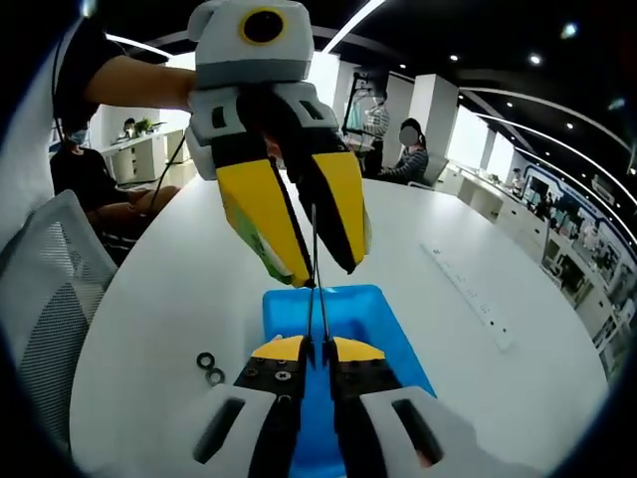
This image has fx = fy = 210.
depth at the surface at x=413, y=151:
69.3 inches
the surface at x=305, y=75 observed depth:
4.3 inches
distance from camera to the surface at x=466, y=167:
154.6 inches
camera-to-surface at x=351, y=206 distance:
3.1 inches
camera range to the surface at x=309, y=127:
3.5 inches
